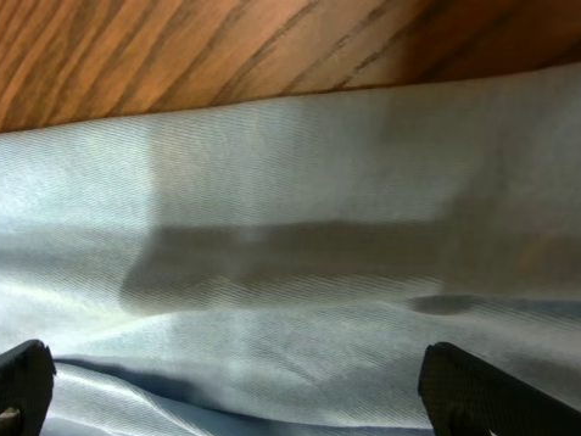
Determine the displacement, expressed in the gripper frame, that brings the fingertips to the cloth at (238, 251). I need it in centimeters.
Right by 0.0 centimeters; up by 0.9 centimeters; forward by 3.8 centimeters.
